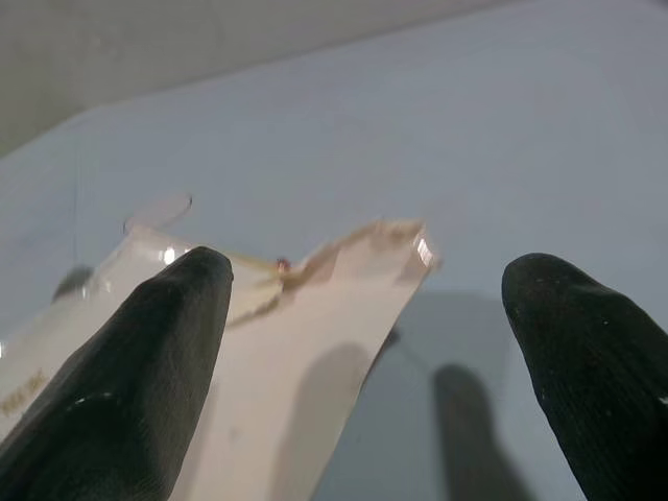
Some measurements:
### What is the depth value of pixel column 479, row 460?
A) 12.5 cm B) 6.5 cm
A) 12.5 cm

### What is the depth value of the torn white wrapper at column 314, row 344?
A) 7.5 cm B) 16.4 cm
B) 16.4 cm

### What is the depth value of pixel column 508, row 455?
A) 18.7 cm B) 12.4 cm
B) 12.4 cm

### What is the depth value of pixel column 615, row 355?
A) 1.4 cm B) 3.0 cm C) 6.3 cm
C) 6.3 cm

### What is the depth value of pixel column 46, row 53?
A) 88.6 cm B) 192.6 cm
A) 88.6 cm

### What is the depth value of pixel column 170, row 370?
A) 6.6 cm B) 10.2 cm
A) 6.6 cm

